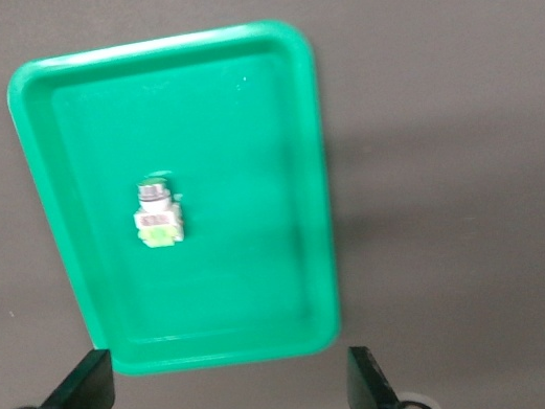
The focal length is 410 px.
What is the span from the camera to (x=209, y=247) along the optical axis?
0.420m

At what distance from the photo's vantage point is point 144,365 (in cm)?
43.5

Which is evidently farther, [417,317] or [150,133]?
[417,317]

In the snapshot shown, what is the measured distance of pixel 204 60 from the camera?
0.359 metres

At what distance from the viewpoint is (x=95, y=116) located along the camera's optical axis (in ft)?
1.228

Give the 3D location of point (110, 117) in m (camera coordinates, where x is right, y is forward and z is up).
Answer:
(-0.151, 0.375, 0.081)

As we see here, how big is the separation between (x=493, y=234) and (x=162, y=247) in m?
0.345

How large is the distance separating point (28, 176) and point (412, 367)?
0.472 meters

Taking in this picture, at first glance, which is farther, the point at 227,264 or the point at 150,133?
the point at 227,264

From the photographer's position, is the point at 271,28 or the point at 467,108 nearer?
the point at 271,28

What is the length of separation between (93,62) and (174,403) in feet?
1.296

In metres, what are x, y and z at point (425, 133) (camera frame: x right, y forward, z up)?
(0.144, 0.391, 0.067)

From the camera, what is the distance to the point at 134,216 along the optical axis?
0.407 m

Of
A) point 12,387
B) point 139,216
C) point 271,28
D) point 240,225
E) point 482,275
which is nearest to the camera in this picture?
point 271,28

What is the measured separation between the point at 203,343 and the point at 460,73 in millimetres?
376

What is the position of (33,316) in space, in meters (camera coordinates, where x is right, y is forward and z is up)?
(-0.270, 0.440, -0.126)

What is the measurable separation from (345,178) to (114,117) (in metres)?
0.228

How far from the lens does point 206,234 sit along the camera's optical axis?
0.416 meters

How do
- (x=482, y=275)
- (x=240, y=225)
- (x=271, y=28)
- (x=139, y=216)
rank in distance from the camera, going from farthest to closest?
(x=482, y=275) → (x=240, y=225) → (x=139, y=216) → (x=271, y=28)

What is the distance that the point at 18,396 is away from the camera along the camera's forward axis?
0.476 meters

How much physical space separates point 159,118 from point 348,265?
0.795ft

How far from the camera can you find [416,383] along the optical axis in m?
0.486

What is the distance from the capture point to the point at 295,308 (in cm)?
44.5
